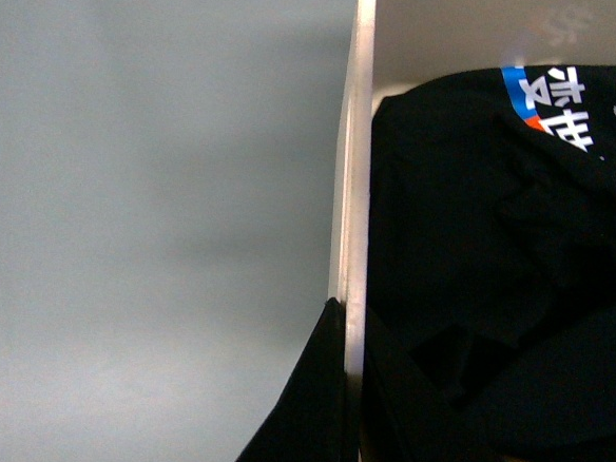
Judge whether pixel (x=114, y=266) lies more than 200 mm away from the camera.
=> yes
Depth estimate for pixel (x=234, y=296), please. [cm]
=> Its depth is about 34.1 cm.
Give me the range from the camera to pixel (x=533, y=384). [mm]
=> Maybe 254 mm.
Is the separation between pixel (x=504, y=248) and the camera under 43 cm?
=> yes
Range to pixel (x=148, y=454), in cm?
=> About 32.0 cm from the camera.
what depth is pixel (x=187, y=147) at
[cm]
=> About 36.0 cm from the camera.
